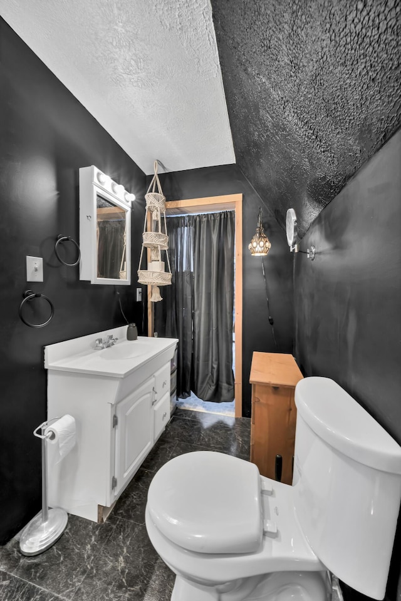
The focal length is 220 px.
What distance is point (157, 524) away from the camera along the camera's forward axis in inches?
28.3

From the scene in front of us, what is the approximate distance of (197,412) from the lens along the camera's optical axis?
2.26m

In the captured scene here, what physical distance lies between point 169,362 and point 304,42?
187cm

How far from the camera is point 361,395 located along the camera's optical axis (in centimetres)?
74

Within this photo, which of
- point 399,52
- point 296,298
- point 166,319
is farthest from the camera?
point 166,319

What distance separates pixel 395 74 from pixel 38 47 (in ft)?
5.48

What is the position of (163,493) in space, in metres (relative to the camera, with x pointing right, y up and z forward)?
(-0.14, -0.70, 0.80)

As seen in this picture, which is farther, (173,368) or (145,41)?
(173,368)

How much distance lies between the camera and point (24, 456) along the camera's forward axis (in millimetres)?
1147

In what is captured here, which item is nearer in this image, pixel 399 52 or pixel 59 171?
pixel 399 52

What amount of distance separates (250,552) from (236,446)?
46.0 inches

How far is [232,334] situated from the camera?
235cm

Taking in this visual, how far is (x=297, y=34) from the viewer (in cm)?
63

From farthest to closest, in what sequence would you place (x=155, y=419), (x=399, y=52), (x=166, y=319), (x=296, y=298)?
(x=166, y=319) → (x=296, y=298) → (x=155, y=419) → (x=399, y=52)

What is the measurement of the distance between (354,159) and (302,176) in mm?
410

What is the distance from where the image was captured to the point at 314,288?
131 centimetres

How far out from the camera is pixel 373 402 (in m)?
0.67

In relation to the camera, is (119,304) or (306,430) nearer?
(306,430)

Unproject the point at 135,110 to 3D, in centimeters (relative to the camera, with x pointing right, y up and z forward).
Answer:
(-46, 133, 154)

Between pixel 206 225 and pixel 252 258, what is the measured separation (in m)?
0.64

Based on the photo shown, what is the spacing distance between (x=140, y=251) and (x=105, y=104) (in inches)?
45.0

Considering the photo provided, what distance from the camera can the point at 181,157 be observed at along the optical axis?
2.07 metres

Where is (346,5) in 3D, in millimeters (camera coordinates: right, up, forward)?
(315, 636, 472)
